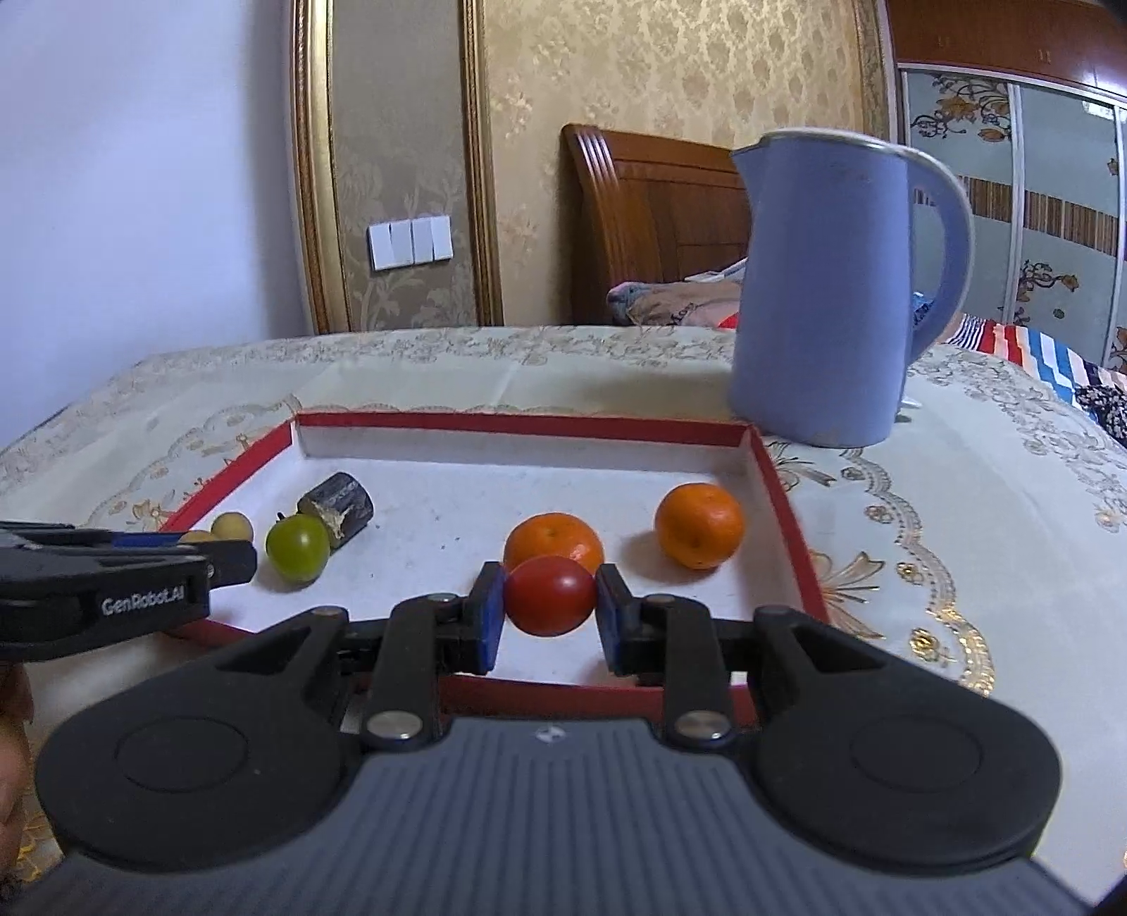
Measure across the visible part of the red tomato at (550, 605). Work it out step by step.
Real span ~ 2.2 cm
Endpoints: (550, 555), (550, 635)
Span in pixels = 635 - 555 = 80 px
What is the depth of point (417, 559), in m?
0.263
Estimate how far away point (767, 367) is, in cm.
37.2
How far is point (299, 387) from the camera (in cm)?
51.0
